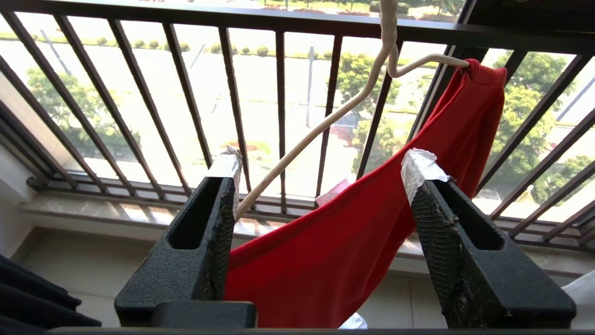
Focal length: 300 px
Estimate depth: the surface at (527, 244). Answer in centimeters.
112.3

